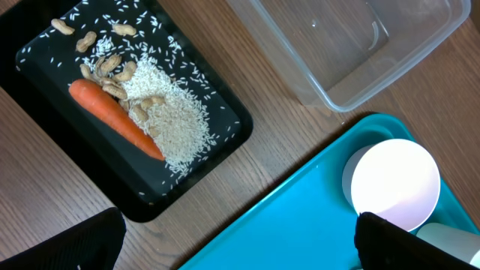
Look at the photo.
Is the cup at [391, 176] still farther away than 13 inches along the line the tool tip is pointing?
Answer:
No
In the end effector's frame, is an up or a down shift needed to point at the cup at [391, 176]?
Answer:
Down
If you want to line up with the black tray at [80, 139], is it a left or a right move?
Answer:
Left
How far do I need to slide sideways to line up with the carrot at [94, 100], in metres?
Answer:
Left 0.169 metres
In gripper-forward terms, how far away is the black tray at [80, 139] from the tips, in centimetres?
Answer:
19.7 centimetres
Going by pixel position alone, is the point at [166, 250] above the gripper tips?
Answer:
No
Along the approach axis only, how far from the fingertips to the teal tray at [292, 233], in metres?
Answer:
0.172 metres
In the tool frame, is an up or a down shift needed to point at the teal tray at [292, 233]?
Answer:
Down
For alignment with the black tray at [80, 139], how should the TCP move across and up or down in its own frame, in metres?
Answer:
Left 0.199 metres, down 0.064 metres
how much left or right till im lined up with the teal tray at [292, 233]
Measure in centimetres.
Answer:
Right 7.2 centimetres
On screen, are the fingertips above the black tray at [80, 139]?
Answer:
No
